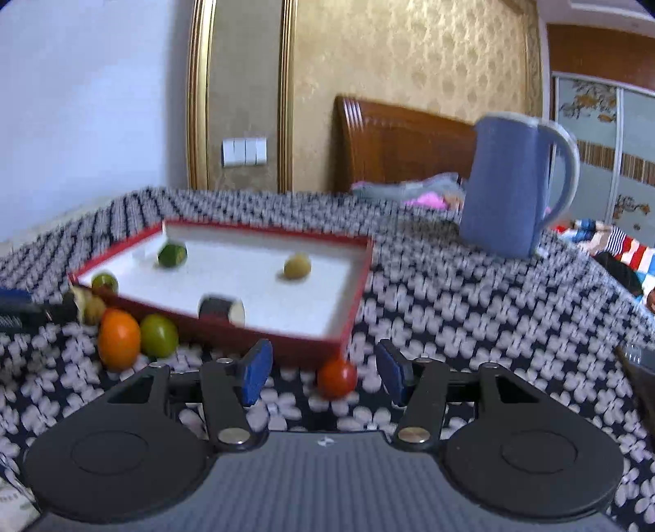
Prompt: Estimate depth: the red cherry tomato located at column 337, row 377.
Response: Approximately 18.6 cm.

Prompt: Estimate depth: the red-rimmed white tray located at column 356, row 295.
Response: Approximately 25.1 cm.

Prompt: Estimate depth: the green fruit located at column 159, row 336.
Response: Approximately 20.4 cm.

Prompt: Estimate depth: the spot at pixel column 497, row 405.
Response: Approximately 6.1 cm.

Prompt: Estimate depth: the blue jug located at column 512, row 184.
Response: Approximately 39.5 cm.

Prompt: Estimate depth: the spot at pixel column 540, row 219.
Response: Approximately 39.8 cm.

